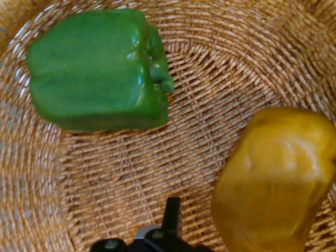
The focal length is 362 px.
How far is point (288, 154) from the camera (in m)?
0.184
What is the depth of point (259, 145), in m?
0.189
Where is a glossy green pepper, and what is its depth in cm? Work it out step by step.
Pixel: (95, 69)
Edge pixels: (30, 74), (167, 67)
Size in the image = √((167 − 30)² + (74 − 67)²) = 137 px
True size ≈ 8.1 cm
Depth = focal length × true size / size in the image = 362 × 8.1 / 137 = 21.4 cm
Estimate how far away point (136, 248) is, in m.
0.127
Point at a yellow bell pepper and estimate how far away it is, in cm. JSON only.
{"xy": [275, 179], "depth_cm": 18.5}
